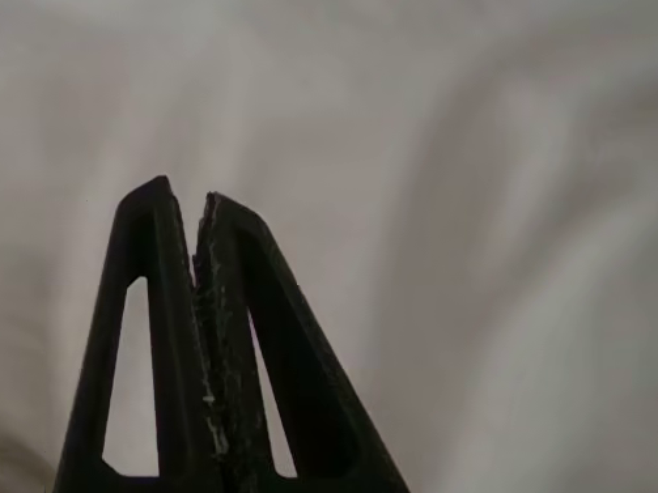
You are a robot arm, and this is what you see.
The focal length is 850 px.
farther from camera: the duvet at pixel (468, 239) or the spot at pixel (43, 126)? spot at pixel (43, 126)
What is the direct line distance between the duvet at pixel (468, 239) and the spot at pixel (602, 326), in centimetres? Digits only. 5.0
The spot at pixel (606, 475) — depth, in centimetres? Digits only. 29.5
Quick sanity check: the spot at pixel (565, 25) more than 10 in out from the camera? yep
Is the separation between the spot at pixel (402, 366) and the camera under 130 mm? nope
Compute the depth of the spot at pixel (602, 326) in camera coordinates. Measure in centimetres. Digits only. 30.3
